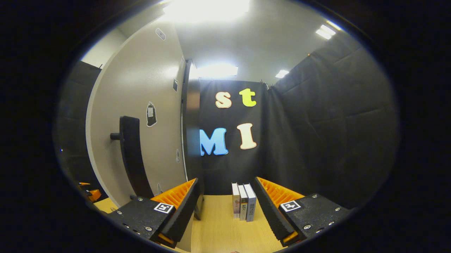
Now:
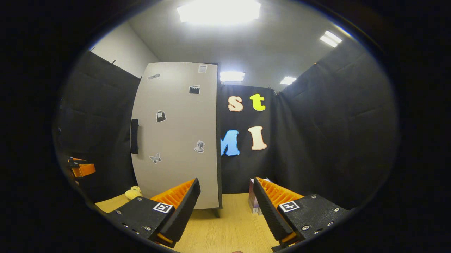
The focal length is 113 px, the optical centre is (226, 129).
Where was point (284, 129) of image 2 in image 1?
[275, 126]
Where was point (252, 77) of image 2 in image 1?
[244, 71]
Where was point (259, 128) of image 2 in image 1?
[249, 125]
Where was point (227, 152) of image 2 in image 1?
[215, 151]
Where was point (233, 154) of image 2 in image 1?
[221, 153]
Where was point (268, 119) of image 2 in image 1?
[259, 116]
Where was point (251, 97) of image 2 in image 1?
[240, 93]
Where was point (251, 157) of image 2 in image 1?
[240, 156]
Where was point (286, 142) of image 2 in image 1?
[278, 140]
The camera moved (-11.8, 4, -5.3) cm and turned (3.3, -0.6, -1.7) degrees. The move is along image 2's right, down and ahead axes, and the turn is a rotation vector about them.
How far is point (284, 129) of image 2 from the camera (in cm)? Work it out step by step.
Match in image 1: (275, 126)
Lens distortion: too large to triangulate
Depth ≈ 109.6 cm
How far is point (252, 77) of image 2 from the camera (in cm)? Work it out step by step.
Match in image 1: (244, 71)
Lens distortion: too large to triangulate
Depth ≈ 289.2 cm
